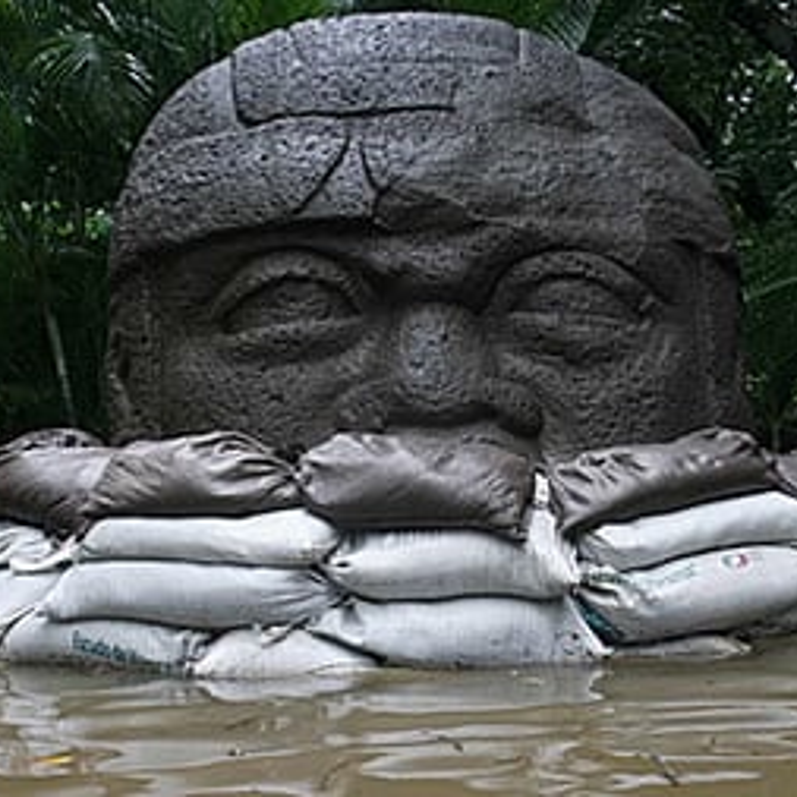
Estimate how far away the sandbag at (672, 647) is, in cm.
355.3
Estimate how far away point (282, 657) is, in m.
3.394
